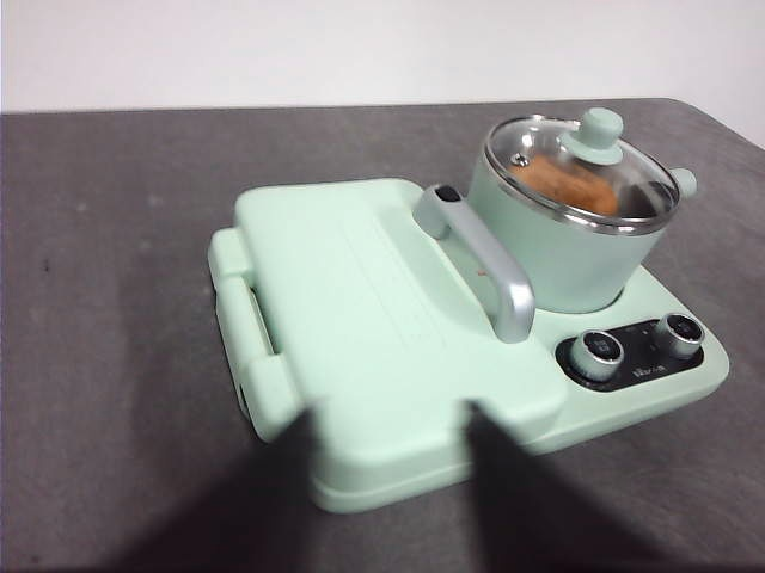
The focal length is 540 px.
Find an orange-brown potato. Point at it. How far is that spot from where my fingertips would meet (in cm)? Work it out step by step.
Where the fingertips would meet: at (395, 417), depth ≈ 12.3 cm
Orange-brown potato: at (573, 184), depth ≈ 42.1 cm
Ahead = object depth - fingertip depth = 42.1 - 12.3 = 29.8 cm
Right of the fingertips ≈ 14.0 cm
Down from the fingertips ≈ -10.9 cm
Distance = √(ahead² + right² + down²) = √(29.8² + 14.0² + (-10.9)²) = 34.7 cm
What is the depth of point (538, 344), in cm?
35.5
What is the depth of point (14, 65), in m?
0.576
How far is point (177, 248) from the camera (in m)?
0.490
